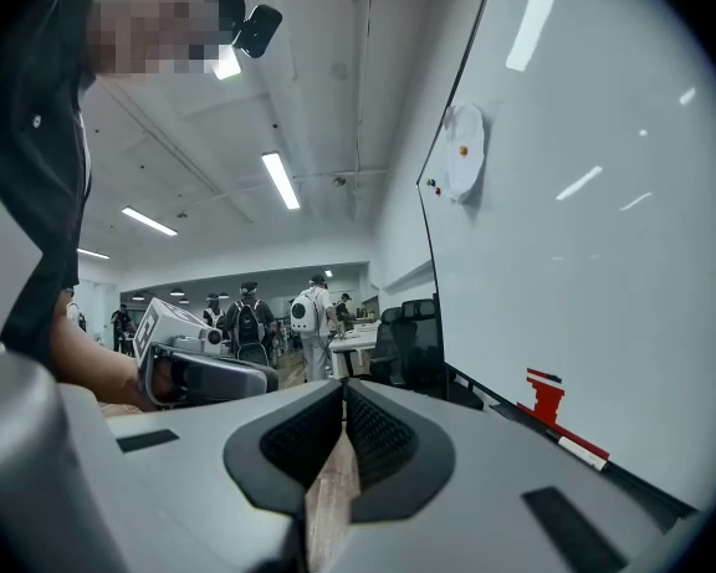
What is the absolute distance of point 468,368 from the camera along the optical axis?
1.842 ft

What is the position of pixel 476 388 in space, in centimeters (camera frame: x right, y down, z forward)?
(87.7, 74.3, 114.9)

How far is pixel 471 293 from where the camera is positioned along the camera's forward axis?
21.57 inches

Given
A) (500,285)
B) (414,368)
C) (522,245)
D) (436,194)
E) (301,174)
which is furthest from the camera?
(301,174)

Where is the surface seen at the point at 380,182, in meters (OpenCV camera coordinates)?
(0.381, -1.688, 2.798)

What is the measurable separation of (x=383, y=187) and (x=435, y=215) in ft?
8.465

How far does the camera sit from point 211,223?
11.970 ft

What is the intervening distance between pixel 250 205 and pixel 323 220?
5.368 feet

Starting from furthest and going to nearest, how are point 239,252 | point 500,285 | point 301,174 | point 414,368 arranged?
point 239,252 > point 301,174 > point 414,368 > point 500,285

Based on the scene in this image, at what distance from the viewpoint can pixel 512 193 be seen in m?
0.319

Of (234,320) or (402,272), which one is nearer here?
(234,320)

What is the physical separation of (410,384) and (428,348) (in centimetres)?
32.3

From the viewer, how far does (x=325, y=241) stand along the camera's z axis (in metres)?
4.126

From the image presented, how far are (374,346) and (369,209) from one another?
2.811m

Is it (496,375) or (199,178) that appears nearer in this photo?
(496,375)

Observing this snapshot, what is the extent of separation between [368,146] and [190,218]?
4.072 meters

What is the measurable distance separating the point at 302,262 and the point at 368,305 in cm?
202.4

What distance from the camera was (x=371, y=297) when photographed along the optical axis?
15.687 ft

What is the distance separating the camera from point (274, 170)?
6.356ft

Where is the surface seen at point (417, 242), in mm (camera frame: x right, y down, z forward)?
(612, -451, 1874)

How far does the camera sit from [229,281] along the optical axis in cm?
479.2

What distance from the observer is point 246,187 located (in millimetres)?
2806

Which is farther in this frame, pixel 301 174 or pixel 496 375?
pixel 301 174
